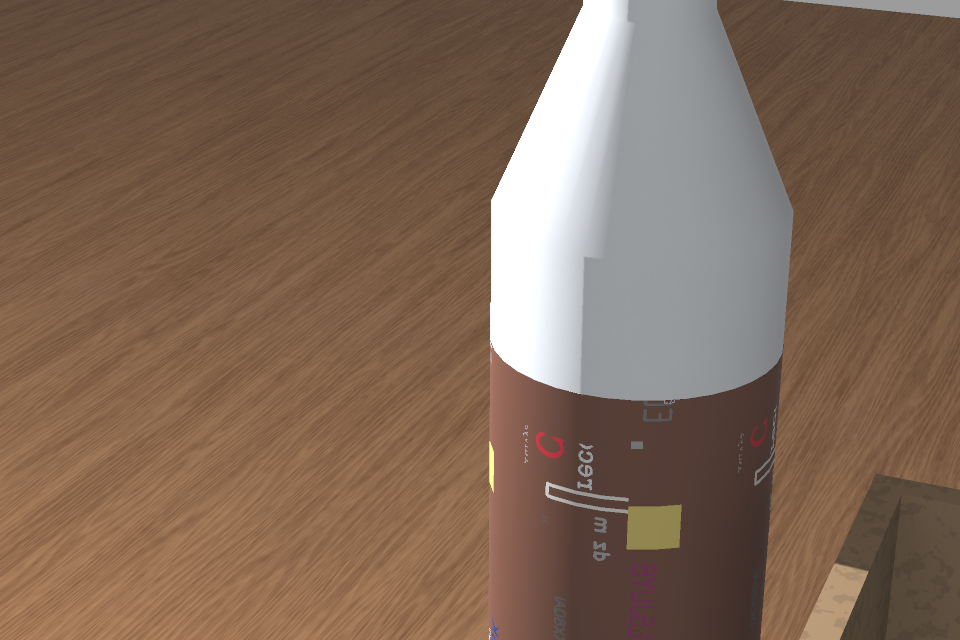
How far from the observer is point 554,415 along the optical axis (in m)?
0.44

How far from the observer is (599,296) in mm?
420

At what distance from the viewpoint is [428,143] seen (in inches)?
147.45

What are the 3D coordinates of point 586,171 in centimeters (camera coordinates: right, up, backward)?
(2.5, 3.5, -41.8)

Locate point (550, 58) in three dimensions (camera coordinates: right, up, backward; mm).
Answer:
(173, 641, -4358)

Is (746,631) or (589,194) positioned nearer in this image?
(589,194)

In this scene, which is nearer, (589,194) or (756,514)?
(589,194)

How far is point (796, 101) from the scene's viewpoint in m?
4.03

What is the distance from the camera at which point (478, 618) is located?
82.75 inches

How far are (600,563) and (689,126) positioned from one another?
0.11 meters

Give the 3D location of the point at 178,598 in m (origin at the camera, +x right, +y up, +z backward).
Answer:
(-0.363, -0.335, -2.139)

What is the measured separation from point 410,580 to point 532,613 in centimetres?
173.2

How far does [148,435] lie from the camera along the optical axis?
2.53m

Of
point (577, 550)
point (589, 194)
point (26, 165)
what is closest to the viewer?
point (589, 194)

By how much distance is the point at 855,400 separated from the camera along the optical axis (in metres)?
2.64

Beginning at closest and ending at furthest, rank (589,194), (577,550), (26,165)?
1. (589,194)
2. (577,550)
3. (26,165)

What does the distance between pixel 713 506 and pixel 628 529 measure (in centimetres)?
2.2

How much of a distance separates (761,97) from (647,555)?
3.71 m

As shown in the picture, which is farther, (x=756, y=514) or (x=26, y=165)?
(x=26, y=165)

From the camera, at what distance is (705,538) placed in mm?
448

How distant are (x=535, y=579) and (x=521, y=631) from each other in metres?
0.02

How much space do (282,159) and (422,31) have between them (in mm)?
1064

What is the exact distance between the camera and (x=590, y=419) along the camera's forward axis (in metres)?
0.43
